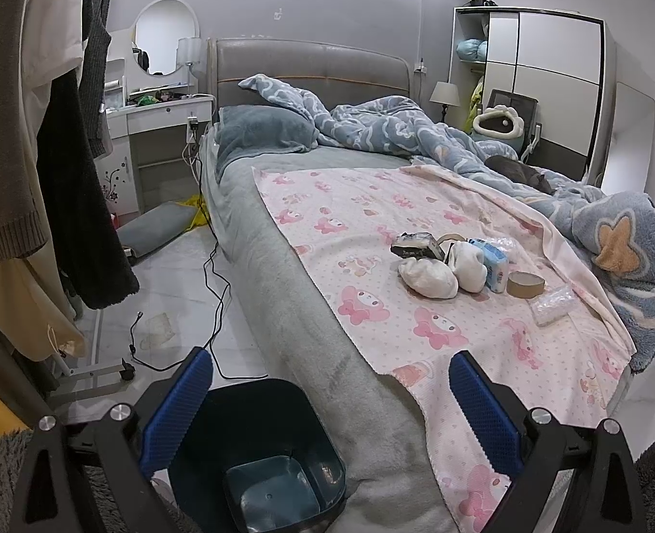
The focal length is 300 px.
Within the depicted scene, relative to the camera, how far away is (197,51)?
123.7 centimetres

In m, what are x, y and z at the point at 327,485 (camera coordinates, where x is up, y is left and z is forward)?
(-0.437, 0.000, 0.477)

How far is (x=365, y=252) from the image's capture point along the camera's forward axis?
44.3 centimetres

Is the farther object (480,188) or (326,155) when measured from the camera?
(326,155)

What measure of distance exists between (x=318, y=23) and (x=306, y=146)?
1324mm

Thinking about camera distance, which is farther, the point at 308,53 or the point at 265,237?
the point at 308,53

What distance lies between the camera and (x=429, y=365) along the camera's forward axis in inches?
9.21

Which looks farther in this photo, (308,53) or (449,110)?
(449,110)

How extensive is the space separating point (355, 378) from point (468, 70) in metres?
3.175

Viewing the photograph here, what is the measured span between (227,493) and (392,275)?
0.524m

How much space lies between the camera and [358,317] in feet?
1.090

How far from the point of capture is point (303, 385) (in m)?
0.391

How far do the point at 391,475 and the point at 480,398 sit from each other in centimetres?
21.0

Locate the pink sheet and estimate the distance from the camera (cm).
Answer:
[380,218], 54.3 cm

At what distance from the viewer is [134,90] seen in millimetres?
1274

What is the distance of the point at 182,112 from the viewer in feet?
4.250

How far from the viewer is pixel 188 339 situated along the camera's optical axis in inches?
32.53

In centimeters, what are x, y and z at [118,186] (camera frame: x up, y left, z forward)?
(44.1, 115.3, 130.4)
